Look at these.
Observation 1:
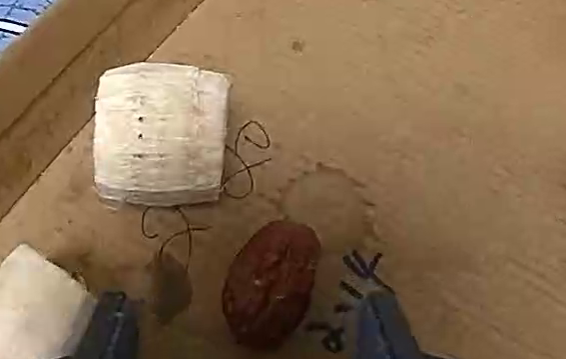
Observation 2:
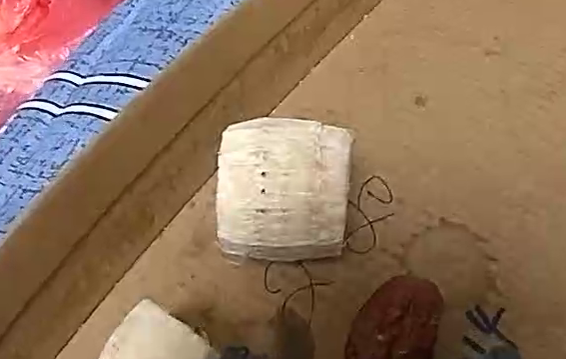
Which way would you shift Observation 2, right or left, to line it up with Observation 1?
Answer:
left
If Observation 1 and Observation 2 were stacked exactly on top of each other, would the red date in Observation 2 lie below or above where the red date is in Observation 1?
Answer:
below
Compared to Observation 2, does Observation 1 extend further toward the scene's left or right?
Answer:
right
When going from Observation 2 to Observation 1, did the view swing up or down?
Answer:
down
